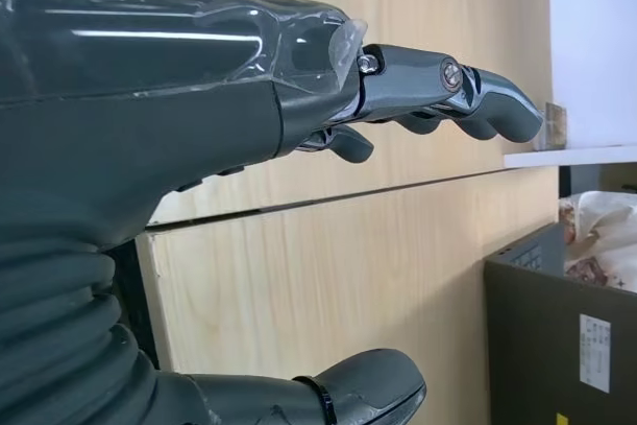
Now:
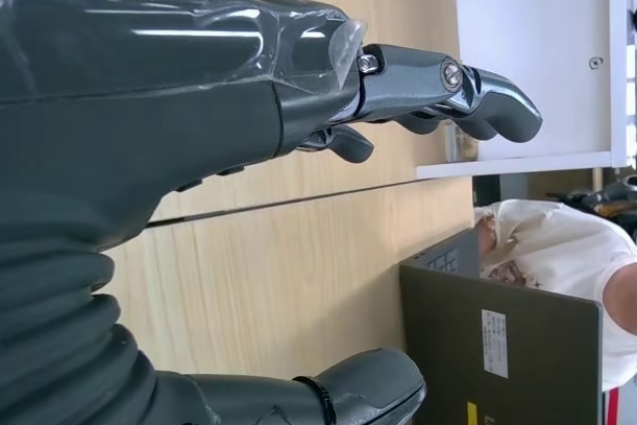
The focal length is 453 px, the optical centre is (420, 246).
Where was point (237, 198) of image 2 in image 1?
[327, 187]
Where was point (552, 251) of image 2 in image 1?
out of view
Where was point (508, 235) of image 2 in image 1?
[588, 229]
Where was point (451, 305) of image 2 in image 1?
[543, 307]
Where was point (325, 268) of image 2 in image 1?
[411, 263]
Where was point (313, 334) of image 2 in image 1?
[396, 333]
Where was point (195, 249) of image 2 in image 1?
[283, 240]
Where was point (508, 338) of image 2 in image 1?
[611, 349]
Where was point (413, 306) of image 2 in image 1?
[498, 305]
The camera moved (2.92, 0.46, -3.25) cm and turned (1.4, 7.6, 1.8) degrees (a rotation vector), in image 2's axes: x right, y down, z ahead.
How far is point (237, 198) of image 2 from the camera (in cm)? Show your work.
In image 1: (327, 187)
Lens distortion: small
Corrected for the turn = (327, 187) rotated by (-1.4, -7.6, -1.8) degrees = (261, 200)
Shift in x = 261 − 237 = 24 px
Pixels from centre = 261 − 420 = -159 px
Depth = (focal length × move right − pixels from centre × move ahead) ÷ shift = (453 × 2.92 − (-159) × (-3.25)) ÷ 24 = (1322.76 − 516.75) ÷ 24 = 806.01 ÷ 24 = 33.6 cm
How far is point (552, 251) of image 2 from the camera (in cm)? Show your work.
In image 1: out of view, so can't triangulate
Estimated depth ≈ 99.8 cm
